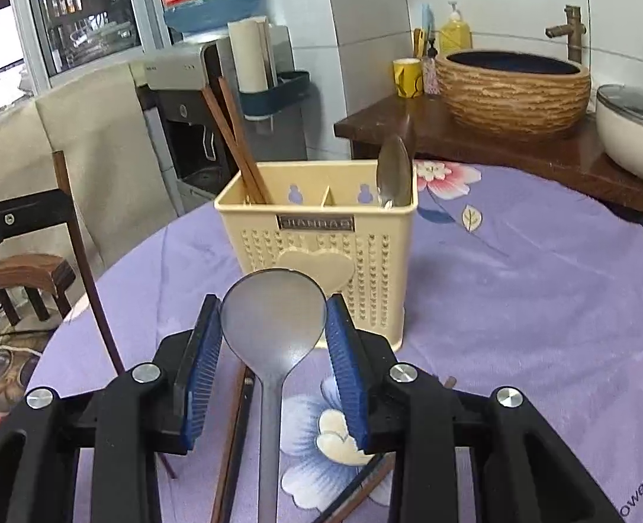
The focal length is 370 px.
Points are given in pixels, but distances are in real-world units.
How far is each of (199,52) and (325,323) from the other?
0.760 m

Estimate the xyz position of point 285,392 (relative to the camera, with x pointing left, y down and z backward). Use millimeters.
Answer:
(28, 114, -299)

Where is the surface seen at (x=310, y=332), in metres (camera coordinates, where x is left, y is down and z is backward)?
(0.003, 0.025, -0.128)

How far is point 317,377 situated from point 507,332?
7.13 inches

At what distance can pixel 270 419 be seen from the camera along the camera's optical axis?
0.376ft

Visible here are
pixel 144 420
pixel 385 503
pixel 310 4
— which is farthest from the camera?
pixel 310 4

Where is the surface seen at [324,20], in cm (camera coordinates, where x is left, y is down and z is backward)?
(-2.3, -57.6, -74.4)

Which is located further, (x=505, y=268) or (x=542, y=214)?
(x=542, y=214)

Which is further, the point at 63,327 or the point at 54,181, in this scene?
the point at 54,181

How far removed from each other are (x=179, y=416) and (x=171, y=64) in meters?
0.911

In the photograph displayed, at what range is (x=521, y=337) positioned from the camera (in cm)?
30.1

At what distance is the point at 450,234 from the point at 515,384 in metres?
0.220

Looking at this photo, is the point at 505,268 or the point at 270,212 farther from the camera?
the point at 505,268

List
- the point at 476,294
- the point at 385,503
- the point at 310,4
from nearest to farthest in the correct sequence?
1. the point at 385,503
2. the point at 476,294
3. the point at 310,4

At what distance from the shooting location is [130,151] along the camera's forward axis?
93.4 centimetres

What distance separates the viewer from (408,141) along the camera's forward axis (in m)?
0.247

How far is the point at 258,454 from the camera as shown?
255mm

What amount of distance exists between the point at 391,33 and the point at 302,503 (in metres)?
1.100

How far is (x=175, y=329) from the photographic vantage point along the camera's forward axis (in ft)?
1.195

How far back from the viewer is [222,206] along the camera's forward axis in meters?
0.250

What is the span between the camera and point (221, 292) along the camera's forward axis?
0.403 m

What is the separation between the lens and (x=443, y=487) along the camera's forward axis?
0.053 metres

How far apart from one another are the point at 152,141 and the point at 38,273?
66.5 cm
